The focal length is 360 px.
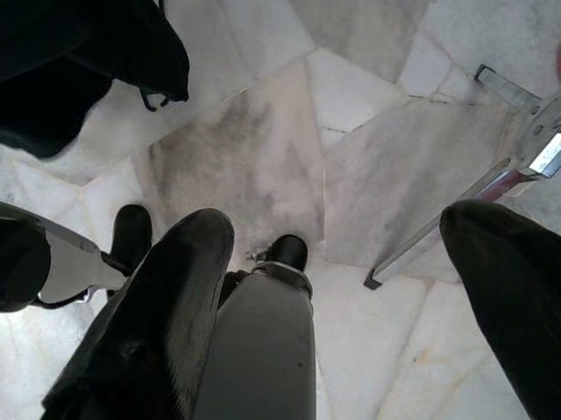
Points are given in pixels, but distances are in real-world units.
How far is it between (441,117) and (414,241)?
0.244 metres

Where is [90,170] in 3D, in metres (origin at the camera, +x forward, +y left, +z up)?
(0.611, 0.333, 0.063)

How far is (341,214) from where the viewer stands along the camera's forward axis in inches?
23.24

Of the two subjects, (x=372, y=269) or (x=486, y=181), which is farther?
(x=372, y=269)

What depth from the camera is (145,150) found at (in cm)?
60.4

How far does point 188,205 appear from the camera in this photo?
1.980ft

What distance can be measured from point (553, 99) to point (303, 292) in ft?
1.011

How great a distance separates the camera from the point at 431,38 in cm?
57.3

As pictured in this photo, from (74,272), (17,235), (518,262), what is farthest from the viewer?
(74,272)

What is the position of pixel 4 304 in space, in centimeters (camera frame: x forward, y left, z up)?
(30.6, 24.1, -8.5)

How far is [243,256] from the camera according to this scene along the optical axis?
602 mm

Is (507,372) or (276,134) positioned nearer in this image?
(507,372)

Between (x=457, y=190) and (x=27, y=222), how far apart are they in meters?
0.581

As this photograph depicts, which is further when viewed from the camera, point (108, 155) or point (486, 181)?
point (108, 155)

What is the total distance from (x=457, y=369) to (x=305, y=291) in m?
0.360

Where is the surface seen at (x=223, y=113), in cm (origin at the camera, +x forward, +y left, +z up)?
(59.5, 9.8, 15.8)

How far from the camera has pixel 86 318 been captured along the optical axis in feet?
2.056

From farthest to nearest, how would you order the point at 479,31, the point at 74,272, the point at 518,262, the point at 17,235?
the point at 479,31, the point at 74,272, the point at 17,235, the point at 518,262

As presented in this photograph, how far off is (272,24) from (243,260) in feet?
1.315

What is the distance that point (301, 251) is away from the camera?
0.573m

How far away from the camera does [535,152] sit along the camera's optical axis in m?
0.287

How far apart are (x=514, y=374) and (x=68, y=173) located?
0.692 metres

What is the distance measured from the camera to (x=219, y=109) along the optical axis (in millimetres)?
595
